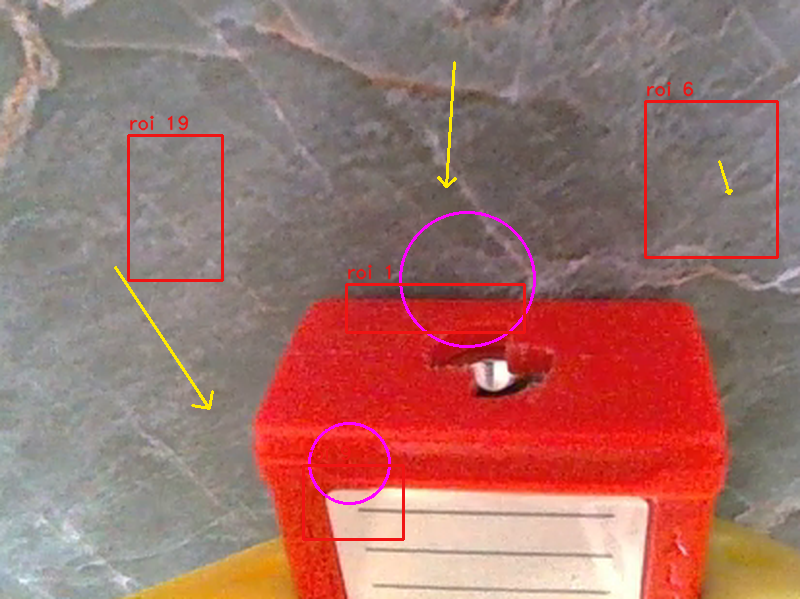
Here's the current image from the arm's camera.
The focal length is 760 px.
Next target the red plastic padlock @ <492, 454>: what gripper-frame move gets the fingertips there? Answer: left: 0.1 cm, up: 3.3 cm, back: 2.0 cm
